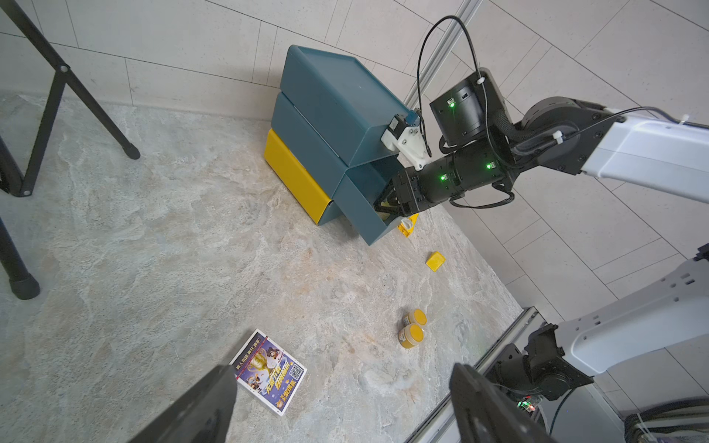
Please estimate how far the printed card at pixel <269, 372> lies ahead of the gripper tips along its pointing axis. I need it in cm. Return JSON.

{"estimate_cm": 14}

Please estimate how far the shut yellow bottom drawer at pixel <295, 176> lies ahead of the gripper tips along its pointing axis. I need it in cm. Return JSON.

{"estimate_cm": 41}

How far must the arm move sideways so the gripper is aligned with the printed card at pixel <269, 372>, in cm? Return JSON. Use signs: + is right.

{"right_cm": -10}

Measure the sideways offset of the shut yellow bottom drawer at pixel <295, 176> from the jaws. I need it in cm. Return JSON. Positive means right.

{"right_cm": -10}

In the robot's wrist image, does the tool tip move up or down to aim at the printed card at pixel <269, 372>? Return JSON.

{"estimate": "down"}

